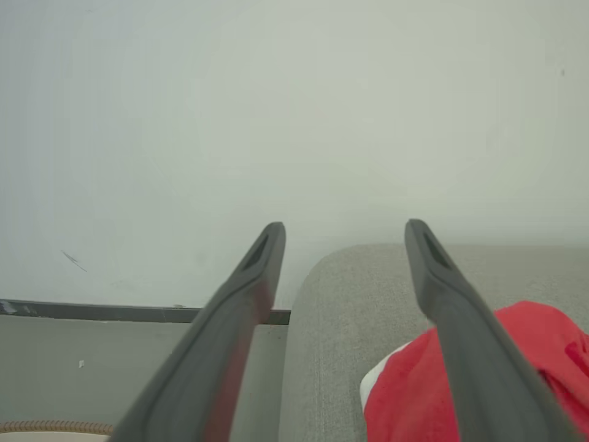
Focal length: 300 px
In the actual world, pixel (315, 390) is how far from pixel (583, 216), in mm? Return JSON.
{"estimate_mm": 589}
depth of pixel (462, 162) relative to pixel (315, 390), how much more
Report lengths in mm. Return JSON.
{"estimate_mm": 204}
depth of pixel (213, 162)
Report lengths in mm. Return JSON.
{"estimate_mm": 505}
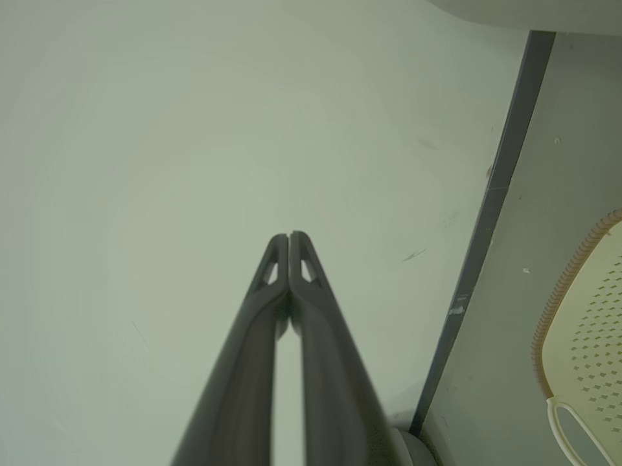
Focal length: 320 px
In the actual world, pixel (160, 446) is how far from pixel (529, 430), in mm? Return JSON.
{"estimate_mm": 1047}
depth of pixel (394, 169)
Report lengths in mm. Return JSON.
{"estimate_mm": 599}
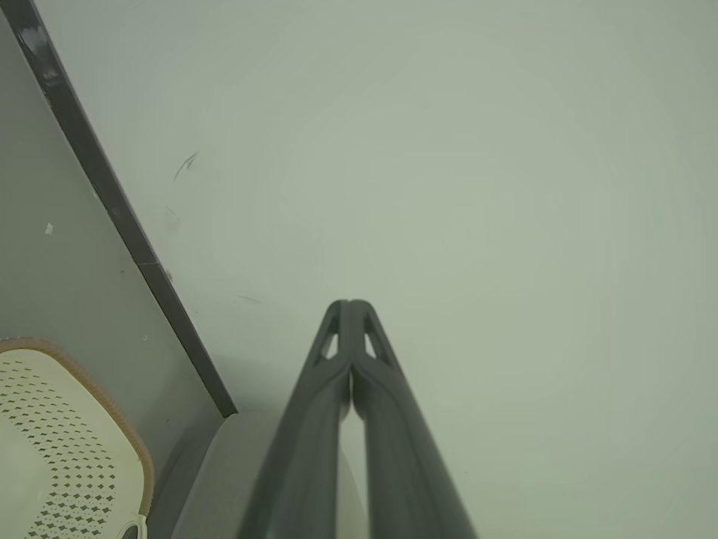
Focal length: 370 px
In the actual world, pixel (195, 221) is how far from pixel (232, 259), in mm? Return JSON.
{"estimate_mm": 86}
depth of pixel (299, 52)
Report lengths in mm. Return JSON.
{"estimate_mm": 445}
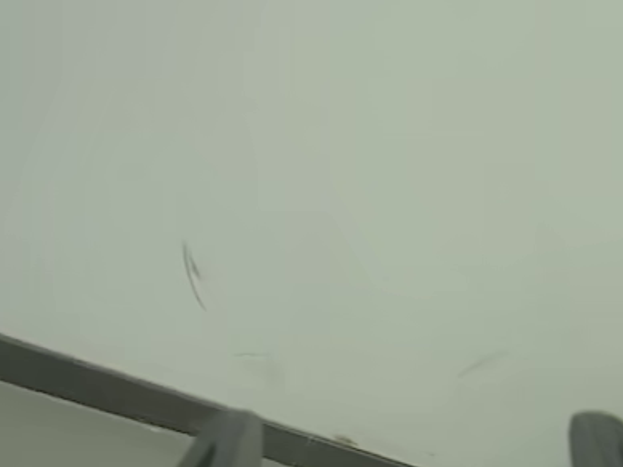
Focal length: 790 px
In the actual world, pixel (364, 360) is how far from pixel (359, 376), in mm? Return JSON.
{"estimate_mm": 20}
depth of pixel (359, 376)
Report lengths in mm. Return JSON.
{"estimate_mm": 691}
